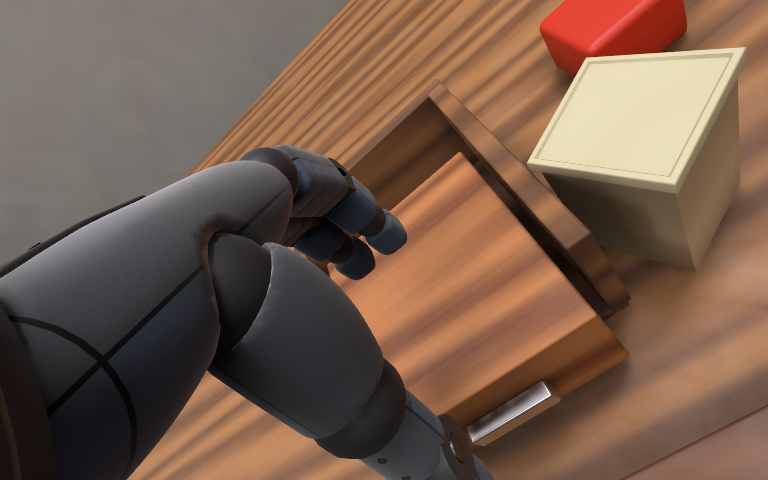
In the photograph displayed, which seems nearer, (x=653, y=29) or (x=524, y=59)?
(x=653, y=29)

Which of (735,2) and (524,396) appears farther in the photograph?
(735,2)

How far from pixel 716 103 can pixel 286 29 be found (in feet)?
6.688

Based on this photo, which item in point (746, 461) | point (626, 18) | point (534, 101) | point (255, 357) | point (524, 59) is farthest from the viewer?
point (524, 59)

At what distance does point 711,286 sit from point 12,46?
236.9 centimetres

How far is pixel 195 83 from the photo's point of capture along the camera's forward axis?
194.8 cm

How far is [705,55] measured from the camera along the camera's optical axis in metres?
0.211

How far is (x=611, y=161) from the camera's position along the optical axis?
8.61 inches

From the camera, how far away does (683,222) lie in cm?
22.5

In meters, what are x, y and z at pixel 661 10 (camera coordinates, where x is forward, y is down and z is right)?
(0.333, -0.188, 0.227)

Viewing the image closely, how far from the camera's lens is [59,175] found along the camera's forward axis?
204.6cm

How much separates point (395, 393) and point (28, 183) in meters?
2.648

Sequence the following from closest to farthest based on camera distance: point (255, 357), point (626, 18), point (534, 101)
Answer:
point (255, 357) → point (626, 18) → point (534, 101)

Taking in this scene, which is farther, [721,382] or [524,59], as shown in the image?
[524,59]

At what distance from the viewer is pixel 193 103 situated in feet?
6.576

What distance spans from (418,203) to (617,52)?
0.215m

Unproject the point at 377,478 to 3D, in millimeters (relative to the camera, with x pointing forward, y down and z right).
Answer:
(351, 206, -6)

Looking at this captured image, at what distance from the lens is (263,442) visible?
1.501 ft

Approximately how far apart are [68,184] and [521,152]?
2435 mm

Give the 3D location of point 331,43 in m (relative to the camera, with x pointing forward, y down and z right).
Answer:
(0.874, -0.422, -0.113)

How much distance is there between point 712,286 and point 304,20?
2.037 m

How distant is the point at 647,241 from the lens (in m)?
0.269

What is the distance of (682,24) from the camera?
13.68 inches
